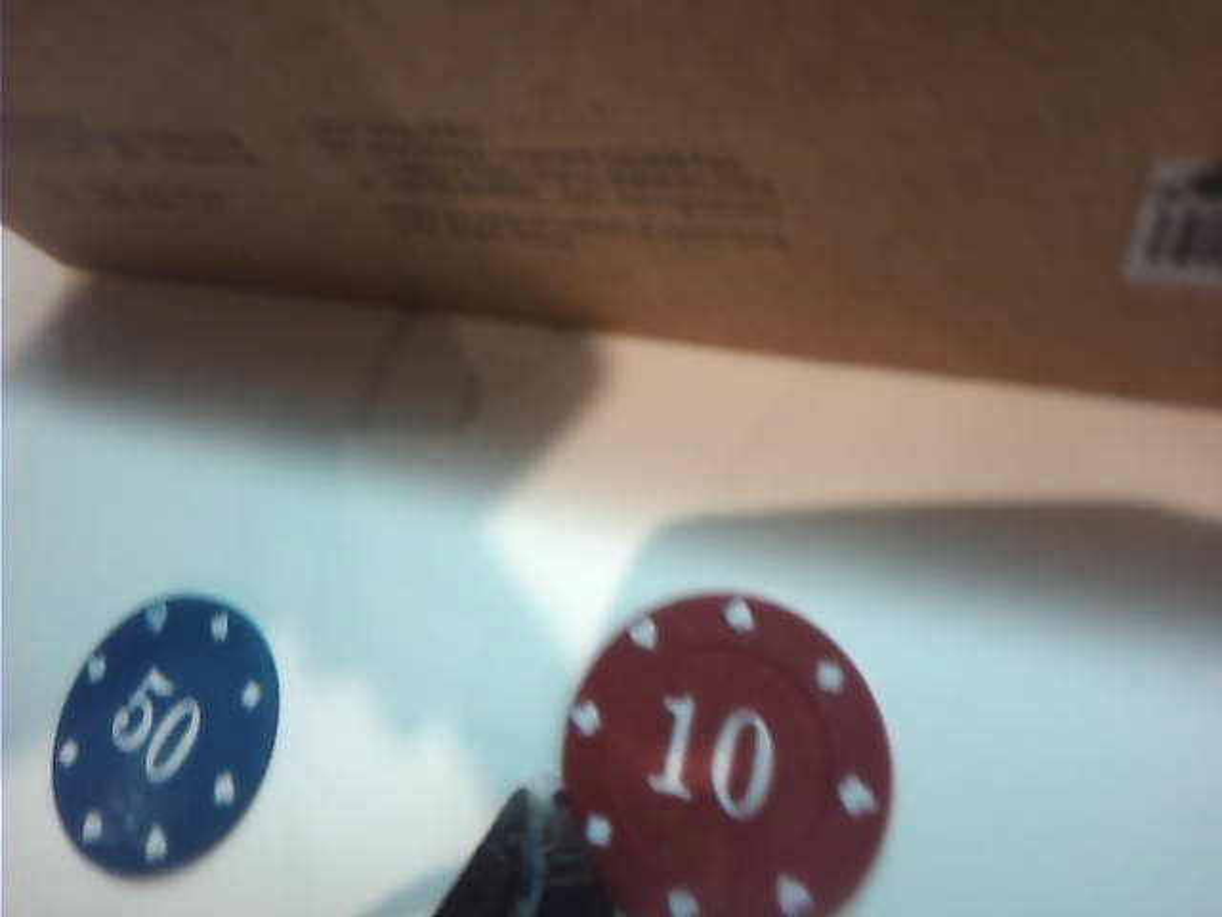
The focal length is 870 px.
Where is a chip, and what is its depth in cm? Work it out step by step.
Pixel: (728, 755)
Endpoints: (564, 755), (888, 755)
Size in the image = 888 − 564 = 324 px
Real size ≈ 3.8 cm
Depth = focal length × real size / size in the image = 870 × 3.8 / 324 = 10.2 cm
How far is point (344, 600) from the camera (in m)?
0.126
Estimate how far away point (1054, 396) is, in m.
0.104
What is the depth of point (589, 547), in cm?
11.7
